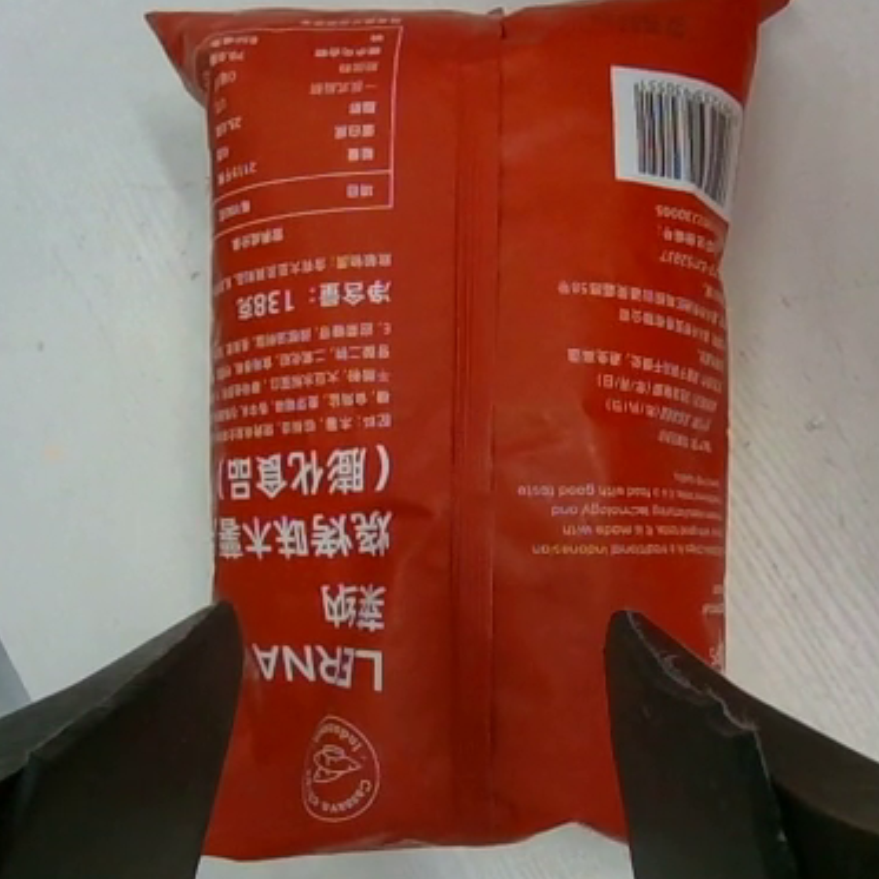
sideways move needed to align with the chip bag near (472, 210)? Close to 0.3 in to the right.
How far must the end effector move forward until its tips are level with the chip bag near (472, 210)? It's 4.7 in.
